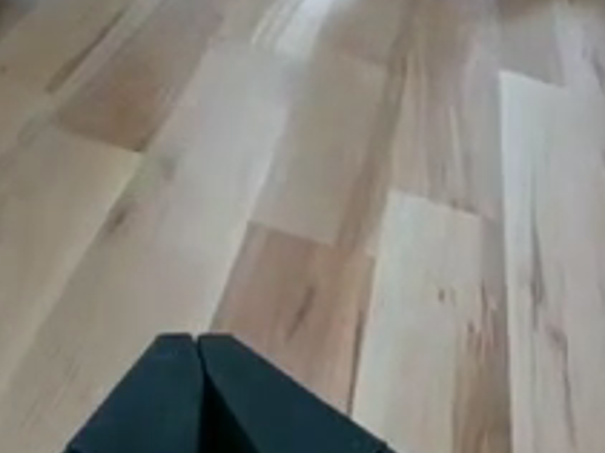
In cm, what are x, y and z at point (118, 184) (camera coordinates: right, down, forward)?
(-6.4, -1.4, 31.6)

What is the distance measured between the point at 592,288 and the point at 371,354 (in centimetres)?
10.2

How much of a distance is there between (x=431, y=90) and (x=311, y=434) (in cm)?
37.7

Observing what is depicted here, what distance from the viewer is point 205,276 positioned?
289 mm

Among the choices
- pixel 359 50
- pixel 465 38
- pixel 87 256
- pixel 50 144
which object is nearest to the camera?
pixel 87 256

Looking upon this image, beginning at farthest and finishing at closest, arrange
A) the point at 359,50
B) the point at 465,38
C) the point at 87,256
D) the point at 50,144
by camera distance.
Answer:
the point at 465,38
the point at 359,50
the point at 50,144
the point at 87,256

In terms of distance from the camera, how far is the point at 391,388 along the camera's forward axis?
0.28m

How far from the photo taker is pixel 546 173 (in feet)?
1.33

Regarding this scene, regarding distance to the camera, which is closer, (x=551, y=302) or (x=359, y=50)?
(x=551, y=302)

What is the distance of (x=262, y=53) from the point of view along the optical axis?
16.92 inches

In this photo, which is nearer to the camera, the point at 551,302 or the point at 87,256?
the point at 87,256

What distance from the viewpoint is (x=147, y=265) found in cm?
28.6

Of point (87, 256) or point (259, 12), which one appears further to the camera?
point (259, 12)

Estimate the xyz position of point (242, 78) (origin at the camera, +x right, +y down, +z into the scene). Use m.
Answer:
(-0.027, -0.064, 0.403)

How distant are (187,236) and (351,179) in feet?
0.27

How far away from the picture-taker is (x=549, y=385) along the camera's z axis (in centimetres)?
29.6

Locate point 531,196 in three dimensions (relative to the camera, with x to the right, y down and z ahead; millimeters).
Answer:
(87, -12, 388)

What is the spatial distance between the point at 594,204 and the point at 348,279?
0.442 ft

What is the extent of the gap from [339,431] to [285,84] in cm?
34.0

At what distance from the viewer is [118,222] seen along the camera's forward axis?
0.30 meters

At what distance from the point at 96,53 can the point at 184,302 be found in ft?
0.51

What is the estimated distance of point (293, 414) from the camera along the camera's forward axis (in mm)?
84

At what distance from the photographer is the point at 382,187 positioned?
363mm
